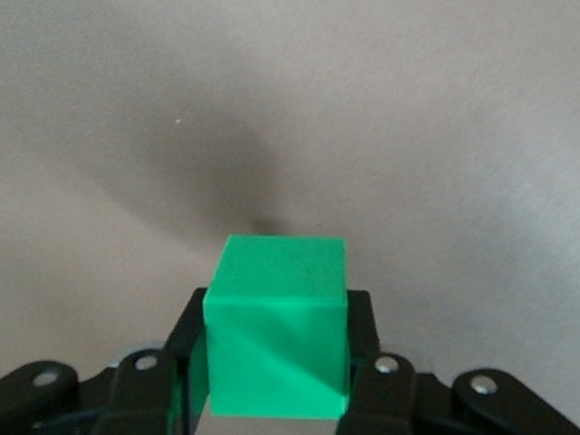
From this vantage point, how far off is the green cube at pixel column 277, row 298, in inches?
roughly 5.0 inches
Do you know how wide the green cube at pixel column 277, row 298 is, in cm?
roughly 3.3 centimeters
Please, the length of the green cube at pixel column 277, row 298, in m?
roughly 0.046 meters
